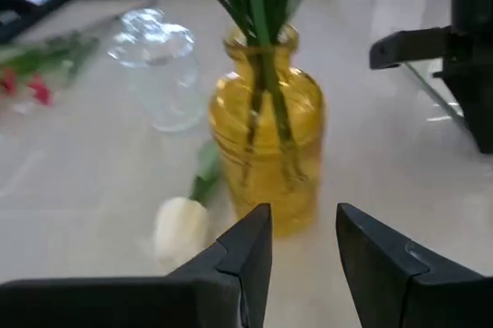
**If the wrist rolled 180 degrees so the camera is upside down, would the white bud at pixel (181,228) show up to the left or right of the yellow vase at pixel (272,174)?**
right

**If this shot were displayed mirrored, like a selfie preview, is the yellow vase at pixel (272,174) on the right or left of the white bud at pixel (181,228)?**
left

